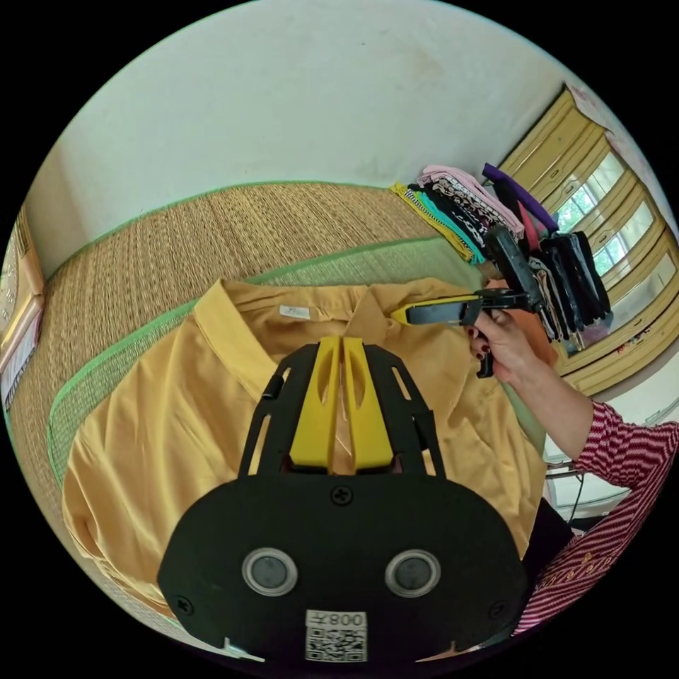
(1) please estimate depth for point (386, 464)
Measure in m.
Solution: 0.061
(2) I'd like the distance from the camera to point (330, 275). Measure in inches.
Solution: 10.9
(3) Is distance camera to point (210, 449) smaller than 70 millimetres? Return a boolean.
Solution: false
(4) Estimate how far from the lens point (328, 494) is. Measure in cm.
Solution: 4.7
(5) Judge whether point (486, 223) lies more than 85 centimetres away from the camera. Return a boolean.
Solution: false
